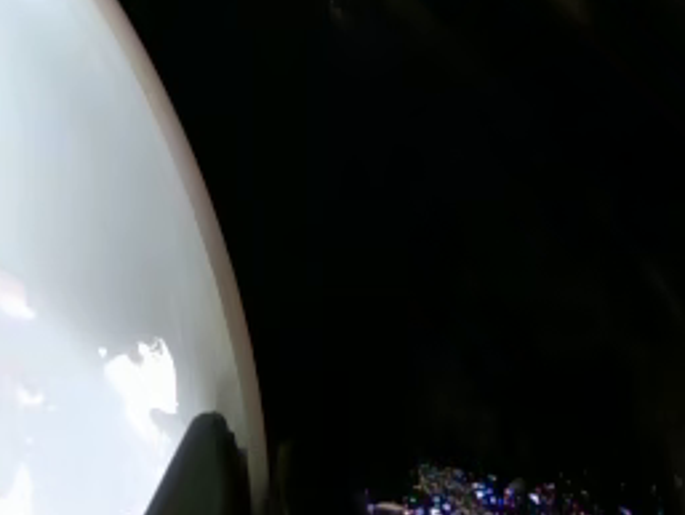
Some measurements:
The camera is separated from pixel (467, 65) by 3.5 in.
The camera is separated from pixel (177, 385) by 4.1 in.
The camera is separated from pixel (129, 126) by 3.8 in.
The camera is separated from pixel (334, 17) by 3.5 in.
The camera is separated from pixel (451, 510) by 4.0 in.
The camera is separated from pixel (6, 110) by 3.9 in.
